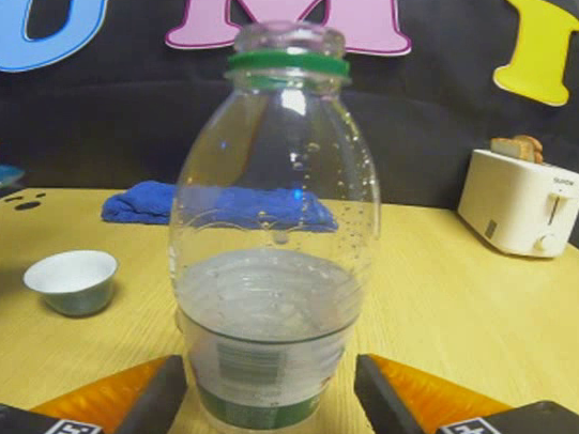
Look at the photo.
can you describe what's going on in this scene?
an open clear plastic bottle, partly filled with liquid, stands on a light wooden table between the orange gripper fingers. behind it are a small cup, a cloth and a toaster with bread in it. the backdrop is dark with big colourful letters on it.

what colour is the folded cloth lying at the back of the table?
the cloth is blue.

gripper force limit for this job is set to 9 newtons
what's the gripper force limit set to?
9 newtons

What's the length of the vector from the spot at pixel <267, 367> to the white toaster at pixel <522, 213>? Use a full sentence.
The white toaster at pixel <522, 213> lies at a distance from the spot at pixel <267, 367> of about 48.2 cm.

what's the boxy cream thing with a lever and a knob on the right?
a toaster

